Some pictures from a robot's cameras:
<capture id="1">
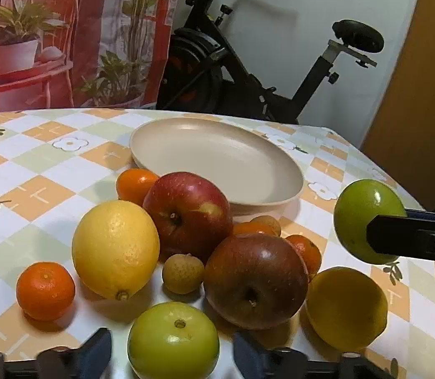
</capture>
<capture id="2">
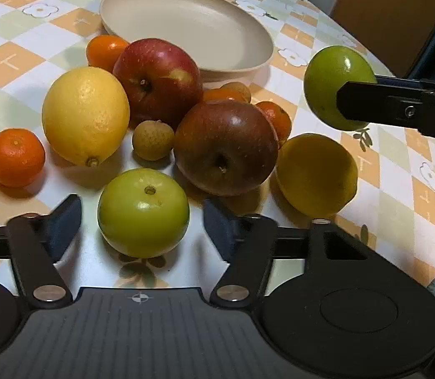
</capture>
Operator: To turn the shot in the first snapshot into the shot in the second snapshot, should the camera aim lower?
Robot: yes
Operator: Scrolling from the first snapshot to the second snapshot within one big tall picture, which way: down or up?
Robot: down
